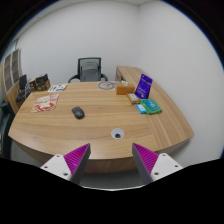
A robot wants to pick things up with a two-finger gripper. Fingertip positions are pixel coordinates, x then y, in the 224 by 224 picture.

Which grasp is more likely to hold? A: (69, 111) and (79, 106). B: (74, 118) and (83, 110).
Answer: B

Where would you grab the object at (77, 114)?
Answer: [[71, 115], [85, 111]]

